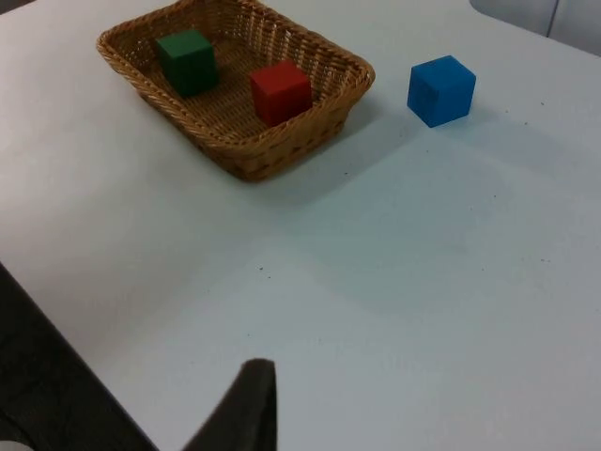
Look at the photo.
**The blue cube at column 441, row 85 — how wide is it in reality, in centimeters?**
7.5 centimeters.

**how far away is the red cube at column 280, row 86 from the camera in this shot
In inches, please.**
22.7 inches.

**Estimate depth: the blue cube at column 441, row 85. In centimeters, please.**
59.1 centimeters.

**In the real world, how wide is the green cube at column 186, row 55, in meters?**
0.063 meters.

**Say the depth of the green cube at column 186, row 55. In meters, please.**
0.632 meters.

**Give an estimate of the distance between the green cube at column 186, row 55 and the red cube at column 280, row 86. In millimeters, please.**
128 millimeters.

